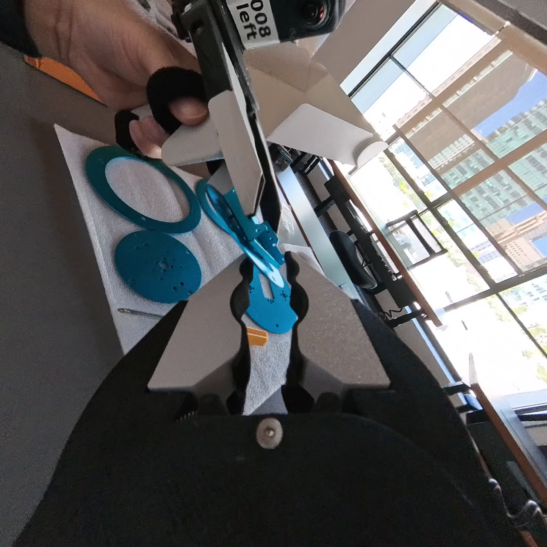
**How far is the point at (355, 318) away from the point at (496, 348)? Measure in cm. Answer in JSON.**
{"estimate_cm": 362.8}

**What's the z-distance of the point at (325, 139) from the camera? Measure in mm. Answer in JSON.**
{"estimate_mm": 464}

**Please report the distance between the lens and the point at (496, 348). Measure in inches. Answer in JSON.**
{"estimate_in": 102.0}

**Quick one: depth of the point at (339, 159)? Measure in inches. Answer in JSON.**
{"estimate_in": 21.0}

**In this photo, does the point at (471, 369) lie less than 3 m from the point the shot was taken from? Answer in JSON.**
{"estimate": true}

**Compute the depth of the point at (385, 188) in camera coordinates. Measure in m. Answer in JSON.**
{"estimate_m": 3.445}

